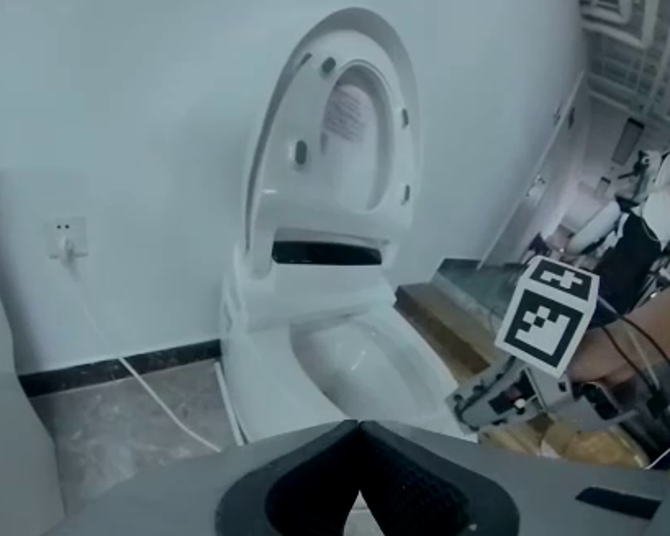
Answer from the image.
Measured in 3D, the distance from the spot at [197, 343] to the spot at [274, 354] is 46.0 cm.
The estimated depth of the spot at [280, 174] from the camera is 37.3 cm.
Seen from the camera, the spot at [285, 154] lies at a depth of 37.1 cm.
The actual distance between the spot at [556, 271] and the spot at [285, 154] is close to 37.7 cm.
